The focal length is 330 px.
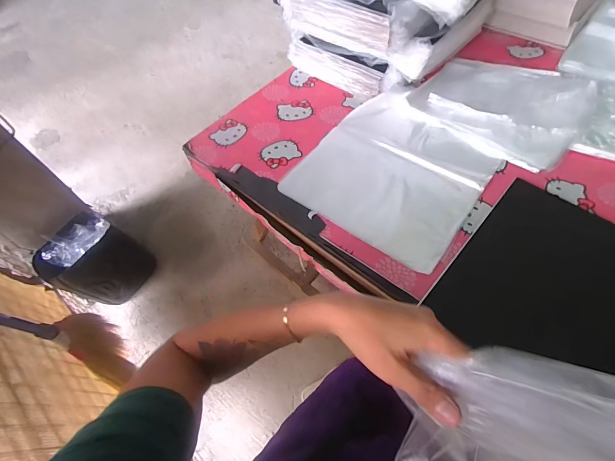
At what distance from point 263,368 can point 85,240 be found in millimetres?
849

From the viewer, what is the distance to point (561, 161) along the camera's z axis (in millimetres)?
630

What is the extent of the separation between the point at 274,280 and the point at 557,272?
1.006 metres

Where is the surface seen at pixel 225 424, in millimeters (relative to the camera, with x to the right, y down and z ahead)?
(-308, 732, 1247)

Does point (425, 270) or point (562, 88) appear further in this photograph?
point (562, 88)

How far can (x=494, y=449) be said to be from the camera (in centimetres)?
24.2

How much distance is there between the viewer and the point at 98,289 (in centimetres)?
137.1

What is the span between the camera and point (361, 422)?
21.58 inches

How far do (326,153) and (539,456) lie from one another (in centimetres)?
57.1

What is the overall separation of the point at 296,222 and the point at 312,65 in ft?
1.514

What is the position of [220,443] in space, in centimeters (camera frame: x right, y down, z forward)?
(-31.9, 78.4, 121.9)

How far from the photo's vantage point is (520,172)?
630 millimetres

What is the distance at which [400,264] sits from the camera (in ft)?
1.809

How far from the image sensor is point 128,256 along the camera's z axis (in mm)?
1386

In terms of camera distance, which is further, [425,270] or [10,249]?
[10,249]

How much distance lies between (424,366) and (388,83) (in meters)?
0.633

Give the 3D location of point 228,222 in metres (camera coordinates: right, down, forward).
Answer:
(-0.411, -0.039, 1.713)

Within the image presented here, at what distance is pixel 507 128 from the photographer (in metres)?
0.671

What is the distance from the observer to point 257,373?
1.317 metres

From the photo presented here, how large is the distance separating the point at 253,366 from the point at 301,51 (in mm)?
1121

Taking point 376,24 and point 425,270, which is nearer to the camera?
point 425,270

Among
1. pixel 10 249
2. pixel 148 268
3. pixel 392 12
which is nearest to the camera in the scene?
pixel 392 12

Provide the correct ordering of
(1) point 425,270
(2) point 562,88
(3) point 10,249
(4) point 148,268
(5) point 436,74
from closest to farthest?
1. (1) point 425,270
2. (2) point 562,88
3. (5) point 436,74
4. (3) point 10,249
5. (4) point 148,268
